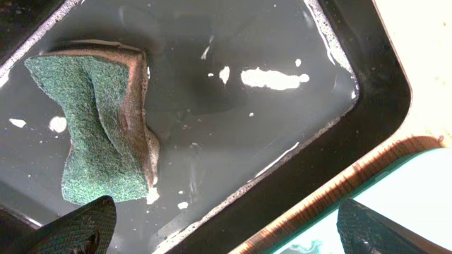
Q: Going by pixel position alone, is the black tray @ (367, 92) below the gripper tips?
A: No.
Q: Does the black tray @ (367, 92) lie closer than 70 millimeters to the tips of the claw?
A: No.
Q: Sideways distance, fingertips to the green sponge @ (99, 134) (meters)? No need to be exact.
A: Left 0.07 meters.
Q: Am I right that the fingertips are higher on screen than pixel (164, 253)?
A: Yes.
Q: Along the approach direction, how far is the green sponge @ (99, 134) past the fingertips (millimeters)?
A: 47 millimeters.
